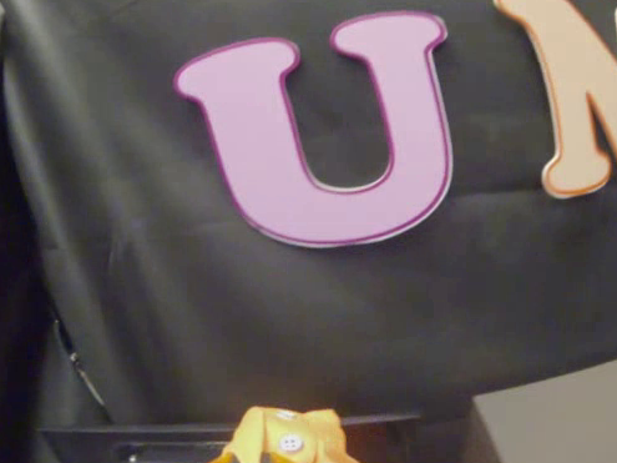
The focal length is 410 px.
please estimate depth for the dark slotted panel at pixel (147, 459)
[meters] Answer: From the lens, the dark slotted panel at pixel (147, 459) is about 0.284 m away.
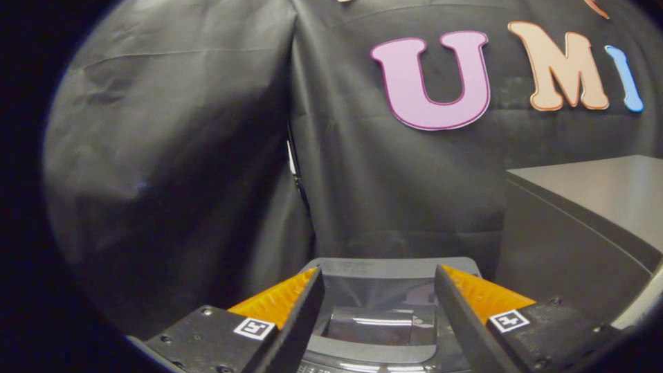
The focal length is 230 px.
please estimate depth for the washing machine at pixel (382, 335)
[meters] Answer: From the lens, the washing machine at pixel (382, 335) is about 0.309 m away.
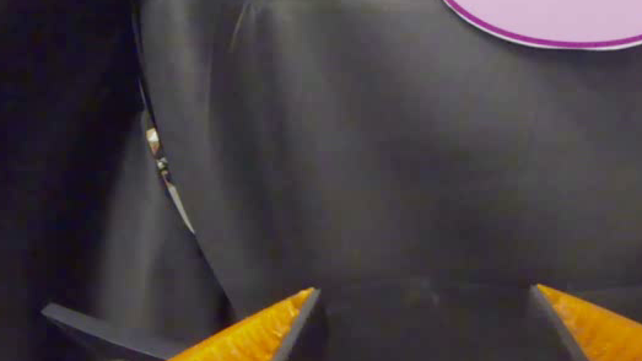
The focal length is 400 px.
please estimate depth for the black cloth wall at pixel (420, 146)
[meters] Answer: From the lens, the black cloth wall at pixel (420, 146) is about 0.377 m away.
